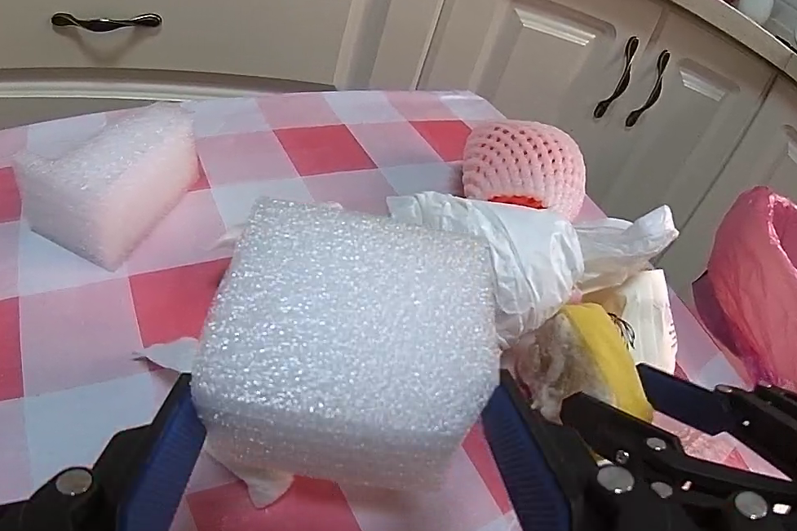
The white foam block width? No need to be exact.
approx. 7 centimeters
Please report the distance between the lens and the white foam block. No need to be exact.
approx. 11 centimeters
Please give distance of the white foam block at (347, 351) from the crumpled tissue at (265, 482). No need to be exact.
approx. 9 centimeters
